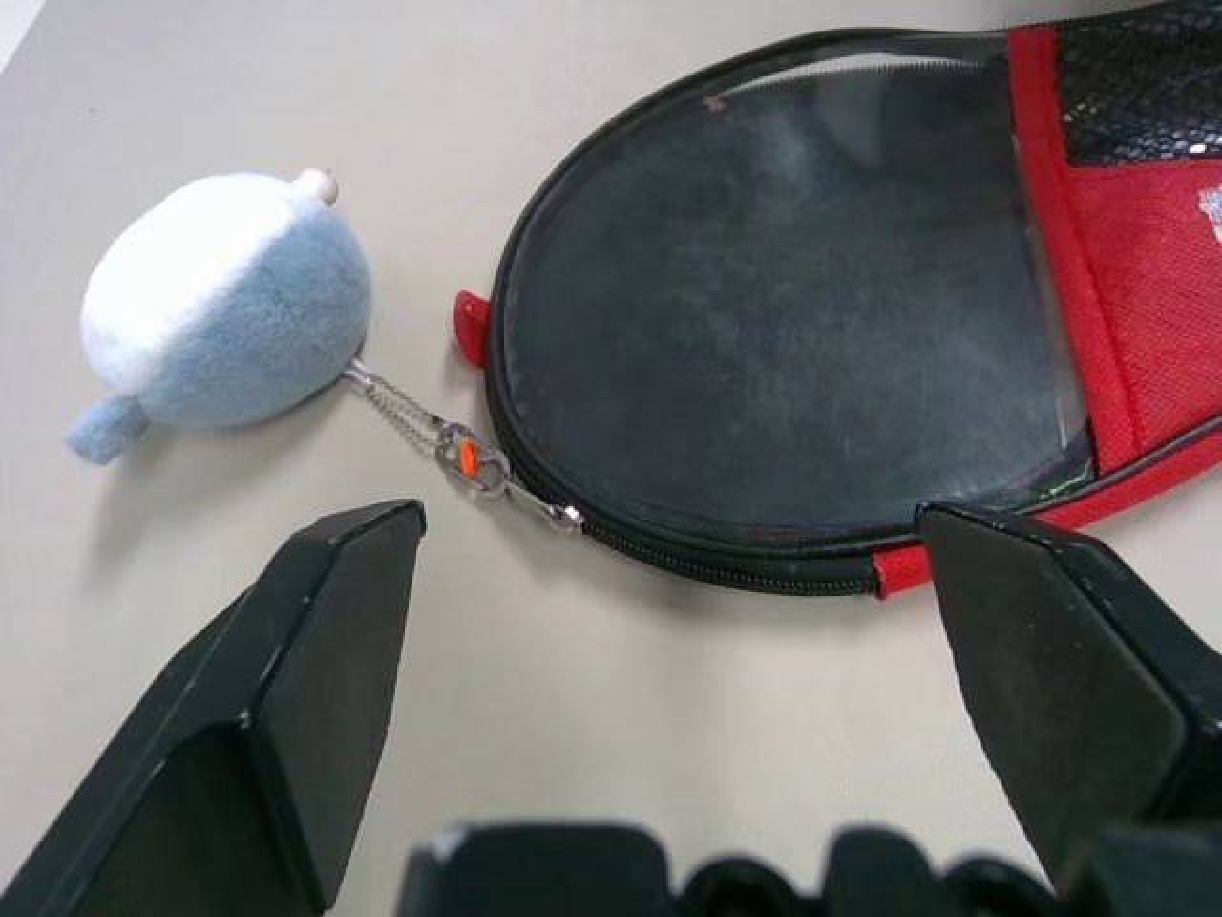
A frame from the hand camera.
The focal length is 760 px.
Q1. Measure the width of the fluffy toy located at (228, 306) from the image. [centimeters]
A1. 7.5 cm

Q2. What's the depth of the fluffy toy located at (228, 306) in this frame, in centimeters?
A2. 18.9 cm

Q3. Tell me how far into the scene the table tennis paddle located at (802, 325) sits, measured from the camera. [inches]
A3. 7.6 in

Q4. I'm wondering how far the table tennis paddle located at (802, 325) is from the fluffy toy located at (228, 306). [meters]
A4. 0.147 m

